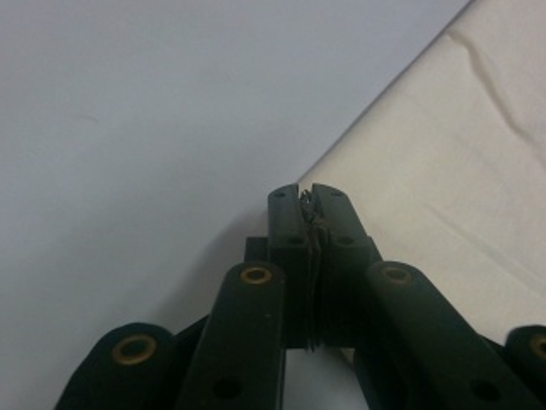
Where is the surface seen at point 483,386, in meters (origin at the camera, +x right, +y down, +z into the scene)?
(0.029, 0.025, 0.051)

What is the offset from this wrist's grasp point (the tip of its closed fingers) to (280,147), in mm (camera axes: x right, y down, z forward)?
(-6, -28, 18)

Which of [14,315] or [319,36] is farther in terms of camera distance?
[319,36]

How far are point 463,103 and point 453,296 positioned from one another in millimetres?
81

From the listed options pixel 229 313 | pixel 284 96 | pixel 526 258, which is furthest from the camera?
pixel 284 96

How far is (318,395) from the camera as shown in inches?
3.75

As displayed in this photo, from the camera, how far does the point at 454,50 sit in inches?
6.42

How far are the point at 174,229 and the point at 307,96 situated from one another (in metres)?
0.072

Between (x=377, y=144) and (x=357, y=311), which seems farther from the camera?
(x=377, y=144)

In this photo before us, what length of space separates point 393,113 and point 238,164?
0.064m

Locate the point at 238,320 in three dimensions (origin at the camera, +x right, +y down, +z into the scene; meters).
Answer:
(-0.006, 0.020, 0.063)

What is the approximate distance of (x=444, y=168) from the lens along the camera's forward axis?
0.439 ft

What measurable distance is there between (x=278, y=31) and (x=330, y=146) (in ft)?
0.200

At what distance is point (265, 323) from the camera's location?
62 mm

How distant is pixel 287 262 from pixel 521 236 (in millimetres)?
92

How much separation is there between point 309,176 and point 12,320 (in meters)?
0.096

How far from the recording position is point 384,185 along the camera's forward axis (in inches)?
5.04

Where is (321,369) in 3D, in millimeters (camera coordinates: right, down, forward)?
(11, 37, 84)

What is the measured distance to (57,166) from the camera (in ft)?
0.394

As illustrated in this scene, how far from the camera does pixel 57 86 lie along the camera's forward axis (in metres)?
0.134

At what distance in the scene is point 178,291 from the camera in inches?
4.18

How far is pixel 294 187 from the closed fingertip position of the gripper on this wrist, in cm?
1.7

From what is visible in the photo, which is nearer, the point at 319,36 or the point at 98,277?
the point at 98,277

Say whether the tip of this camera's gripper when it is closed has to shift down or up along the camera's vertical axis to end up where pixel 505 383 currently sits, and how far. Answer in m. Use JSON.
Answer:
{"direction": "down", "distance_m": 0.017}

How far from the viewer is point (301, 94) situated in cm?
14.3

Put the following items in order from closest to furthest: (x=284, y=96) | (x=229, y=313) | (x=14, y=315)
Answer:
(x=229, y=313)
(x=14, y=315)
(x=284, y=96)

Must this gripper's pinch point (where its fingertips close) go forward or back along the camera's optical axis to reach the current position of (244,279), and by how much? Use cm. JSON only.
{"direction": "back", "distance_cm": 4.0}
